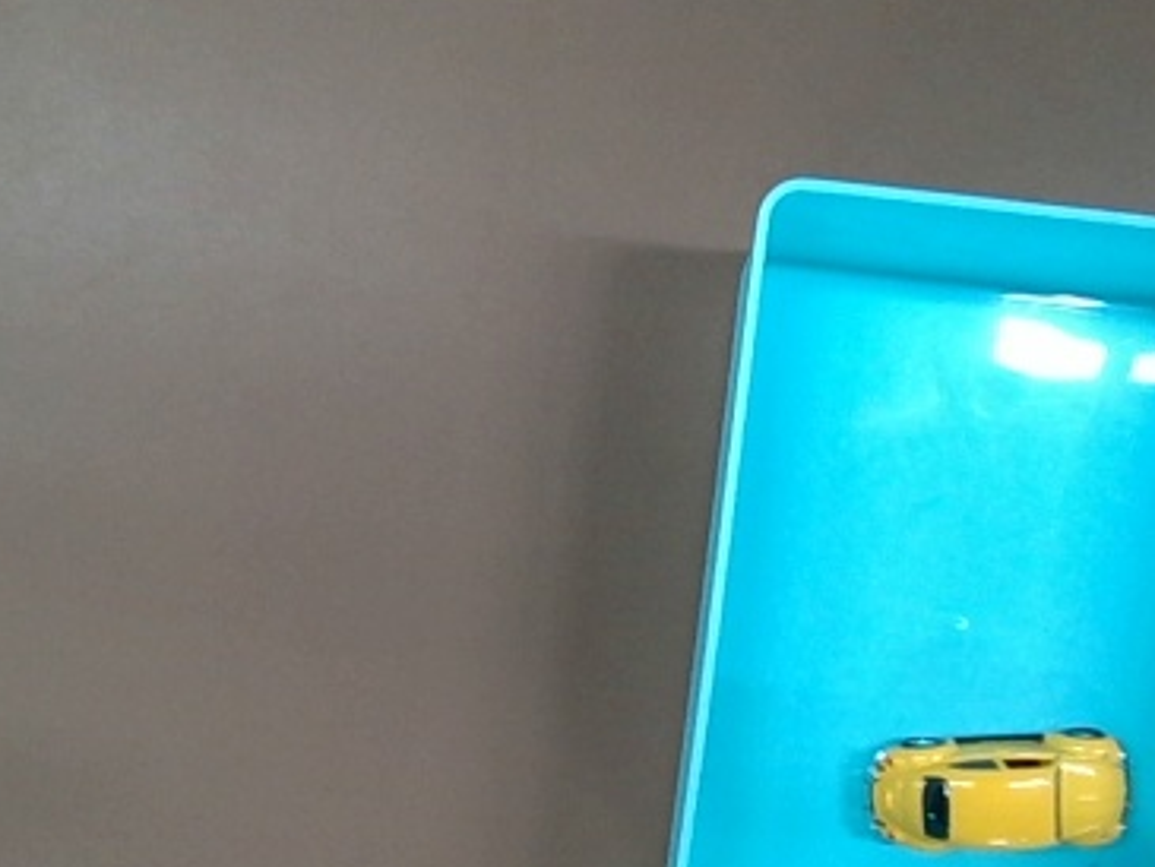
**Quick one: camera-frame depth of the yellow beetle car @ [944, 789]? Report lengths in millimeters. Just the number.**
493

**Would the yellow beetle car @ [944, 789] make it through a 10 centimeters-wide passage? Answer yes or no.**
yes

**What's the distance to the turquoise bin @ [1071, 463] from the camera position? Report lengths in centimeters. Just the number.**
50.9

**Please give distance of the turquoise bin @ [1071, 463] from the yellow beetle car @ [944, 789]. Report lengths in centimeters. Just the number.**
14.6

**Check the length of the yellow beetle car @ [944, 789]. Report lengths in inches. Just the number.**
4.0

